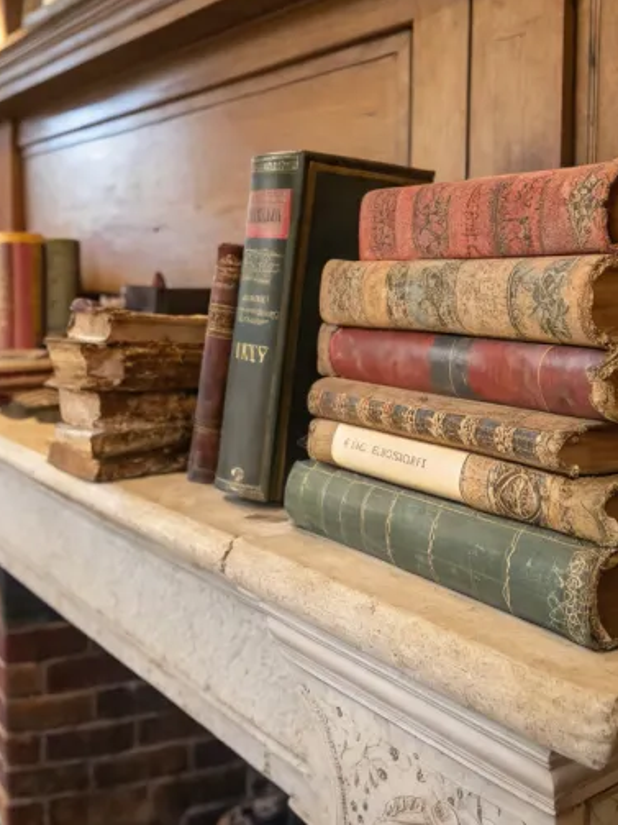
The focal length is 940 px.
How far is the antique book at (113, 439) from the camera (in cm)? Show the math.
Edge pixels: (52, 440), (189, 439)
True span ~ 13.2 cm
Apparent span = sqrt((189 - 52)**2 + (440 - 439)**2) = 137 px
Distance = focal length * true span / apparent span = 940 * 13.2 / 137 = 90.6 cm
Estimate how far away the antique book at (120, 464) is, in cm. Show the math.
Edge pixels: (48, 460), (186, 465)
True span ~ 13.3 cm
Apparent span = sqrt((186 - 48)**2 + (465 - 460)**2) = 138 px
Distance = focal length * true span / apparent span = 940 * 13.3 / 138 = 90.6 cm
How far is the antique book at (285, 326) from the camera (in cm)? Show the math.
Edge pixels: (329, 154), (278, 503)
True span ~ 28.2 cm
Apparent span = sqrt((329 - 278)**2 + (503 - 154)**2) = 353 px
Distance = focal length * true span / apparent span = 940 * 28.2 / 353 = 75.1 cm
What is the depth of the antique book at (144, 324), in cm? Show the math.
Edge pixels: (70, 319), (204, 335)
True span ~ 13.2 cm
Apparent span = sqrt((204 - 70)**2 + (335 - 319)**2) = 135 px
Distance = focal length * true span / apparent span = 940 * 13.2 / 135 = 91.9 cm
